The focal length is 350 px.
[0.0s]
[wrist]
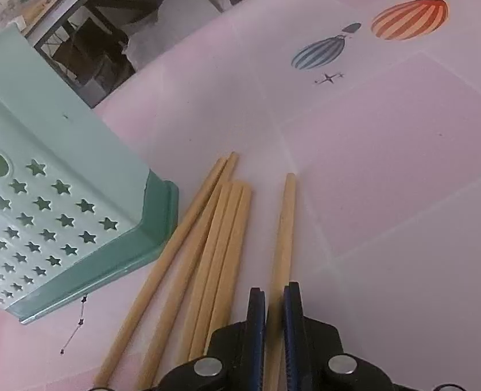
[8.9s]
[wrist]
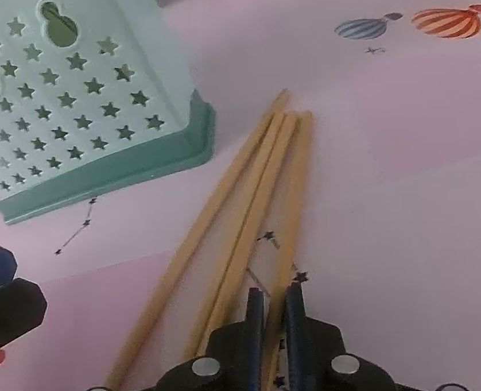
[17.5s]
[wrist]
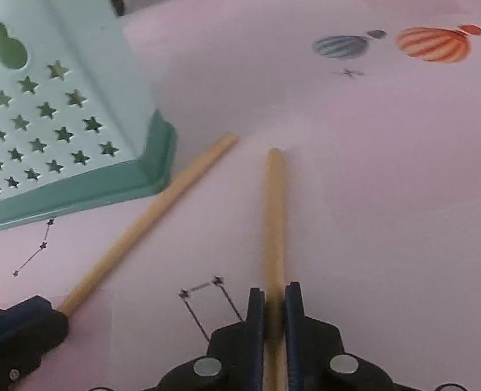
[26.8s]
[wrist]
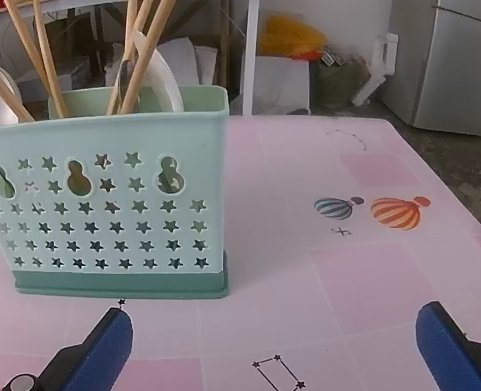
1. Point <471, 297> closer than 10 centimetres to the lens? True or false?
false
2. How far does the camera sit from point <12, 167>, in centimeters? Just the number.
19.8
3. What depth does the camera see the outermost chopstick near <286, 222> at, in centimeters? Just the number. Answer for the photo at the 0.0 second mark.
15.2
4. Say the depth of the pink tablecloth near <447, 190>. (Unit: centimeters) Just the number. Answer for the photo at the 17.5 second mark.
14.0
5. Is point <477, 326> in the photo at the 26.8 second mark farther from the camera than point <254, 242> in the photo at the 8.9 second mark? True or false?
true
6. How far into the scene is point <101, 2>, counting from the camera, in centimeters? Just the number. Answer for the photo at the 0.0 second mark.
172.2
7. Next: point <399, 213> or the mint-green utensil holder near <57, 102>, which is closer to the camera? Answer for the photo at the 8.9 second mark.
point <399, 213>
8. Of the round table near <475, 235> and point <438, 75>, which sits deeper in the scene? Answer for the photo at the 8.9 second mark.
point <438, 75>
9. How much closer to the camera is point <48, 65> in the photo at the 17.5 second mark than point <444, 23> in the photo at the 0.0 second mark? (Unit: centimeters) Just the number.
5.1
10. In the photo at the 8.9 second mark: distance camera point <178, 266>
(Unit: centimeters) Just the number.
15.7
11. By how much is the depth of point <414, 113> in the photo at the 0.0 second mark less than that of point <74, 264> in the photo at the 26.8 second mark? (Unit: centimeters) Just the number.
9.3
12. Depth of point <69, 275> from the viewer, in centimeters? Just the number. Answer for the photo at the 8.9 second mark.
18.0
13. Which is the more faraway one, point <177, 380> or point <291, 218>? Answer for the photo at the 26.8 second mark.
point <291, 218>
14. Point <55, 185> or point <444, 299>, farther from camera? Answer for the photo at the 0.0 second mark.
point <55, 185>
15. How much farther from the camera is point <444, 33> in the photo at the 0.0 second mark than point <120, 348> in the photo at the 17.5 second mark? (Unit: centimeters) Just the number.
4.1
